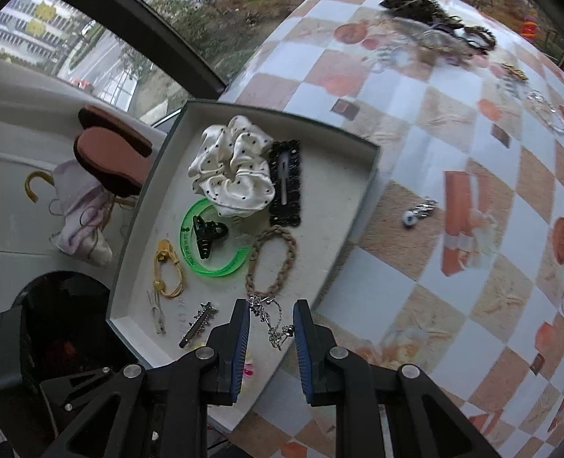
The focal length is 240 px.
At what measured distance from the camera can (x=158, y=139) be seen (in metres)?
0.639

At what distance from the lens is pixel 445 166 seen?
0.592 feet

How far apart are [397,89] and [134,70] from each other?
3.178 metres

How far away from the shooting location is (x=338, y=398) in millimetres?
59

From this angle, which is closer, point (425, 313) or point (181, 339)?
point (425, 313)

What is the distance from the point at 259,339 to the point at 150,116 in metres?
2.212

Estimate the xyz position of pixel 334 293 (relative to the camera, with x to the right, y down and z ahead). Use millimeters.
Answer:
(45, 54, 198)

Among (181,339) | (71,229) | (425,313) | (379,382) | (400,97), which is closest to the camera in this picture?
(379,382)

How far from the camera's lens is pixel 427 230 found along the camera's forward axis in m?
0.180

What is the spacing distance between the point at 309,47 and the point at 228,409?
1.430 feet

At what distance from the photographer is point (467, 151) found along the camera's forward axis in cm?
17.4

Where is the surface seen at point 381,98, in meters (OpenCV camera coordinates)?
(0.103, -0.135, 0.207)

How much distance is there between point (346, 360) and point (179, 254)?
0.220m

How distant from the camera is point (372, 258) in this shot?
192mm

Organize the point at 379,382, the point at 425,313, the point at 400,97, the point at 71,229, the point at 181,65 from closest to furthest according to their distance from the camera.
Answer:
the point at 379,382
the point at 425,313
the point at 400,97
the point at 71,229
the point at 181,65

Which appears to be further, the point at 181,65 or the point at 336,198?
the point at 181,65

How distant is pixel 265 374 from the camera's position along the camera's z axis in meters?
0.200

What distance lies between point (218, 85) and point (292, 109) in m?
0.634

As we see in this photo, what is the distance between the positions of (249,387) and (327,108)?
29.3 cm

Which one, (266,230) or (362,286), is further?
(266,230)

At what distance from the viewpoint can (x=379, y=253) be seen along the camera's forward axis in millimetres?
191

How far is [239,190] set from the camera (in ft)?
0.628

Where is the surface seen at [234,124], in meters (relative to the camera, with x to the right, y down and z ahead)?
(-0.043, -0.098, 0.206)
